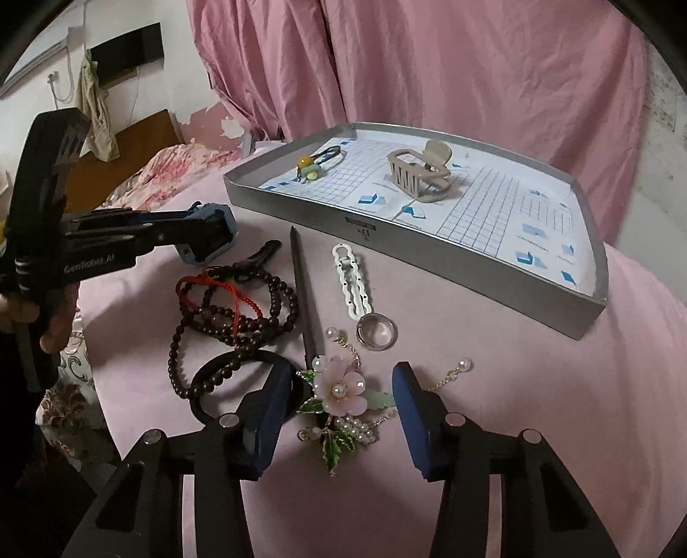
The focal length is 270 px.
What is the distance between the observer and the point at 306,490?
0.09 meters

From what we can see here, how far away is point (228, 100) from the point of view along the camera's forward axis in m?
0.97

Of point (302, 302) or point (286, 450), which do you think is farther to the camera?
point (302, 302)

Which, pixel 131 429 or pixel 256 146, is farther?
pixel 256 146

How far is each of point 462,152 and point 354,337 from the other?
1.021 feet

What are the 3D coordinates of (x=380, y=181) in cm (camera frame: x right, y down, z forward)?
(3.7, -9.9, 26.0)

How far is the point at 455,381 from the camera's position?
0.384ft

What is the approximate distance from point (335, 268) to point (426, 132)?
0.28 meters

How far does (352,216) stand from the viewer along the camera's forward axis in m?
0.18

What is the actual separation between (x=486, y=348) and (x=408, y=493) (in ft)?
0.28

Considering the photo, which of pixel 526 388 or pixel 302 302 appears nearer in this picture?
pixel 526 388

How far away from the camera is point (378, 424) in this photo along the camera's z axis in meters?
0.11

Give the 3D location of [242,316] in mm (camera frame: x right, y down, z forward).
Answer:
(-61, 22, 154)

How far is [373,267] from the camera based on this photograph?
0.588ft

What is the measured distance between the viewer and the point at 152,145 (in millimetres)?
1695

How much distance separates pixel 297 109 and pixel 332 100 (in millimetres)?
112

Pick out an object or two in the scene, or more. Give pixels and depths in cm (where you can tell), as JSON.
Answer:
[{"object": "red cord", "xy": [214, 287]}, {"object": "dark hair stick", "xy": [302, 294], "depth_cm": 16.6}, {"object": "black hair tie", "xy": [223, 386]}, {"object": "yellow bead", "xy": [304, 162], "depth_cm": 28.2}, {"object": "grey tray", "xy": [477, 268], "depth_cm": 14.2}, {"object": "pink flower brooch", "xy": [339, 390], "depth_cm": 10.8}]

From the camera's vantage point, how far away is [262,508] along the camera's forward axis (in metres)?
0.08
